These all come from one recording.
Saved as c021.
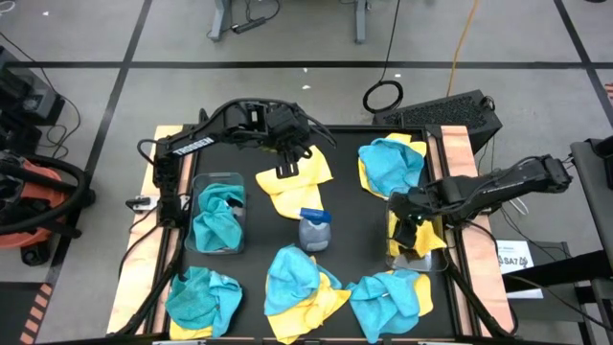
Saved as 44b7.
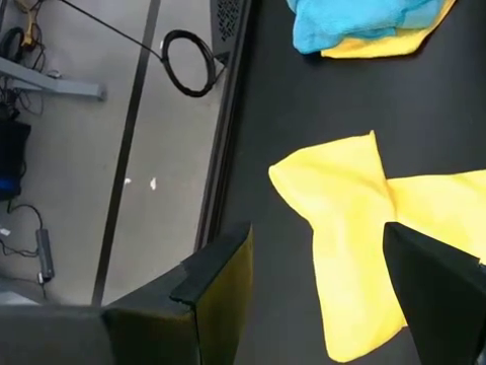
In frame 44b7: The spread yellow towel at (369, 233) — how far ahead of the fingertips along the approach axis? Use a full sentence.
The gripper's remaining advance to be level with the spread yellow towel at (369, 233) is 21.8 cm.
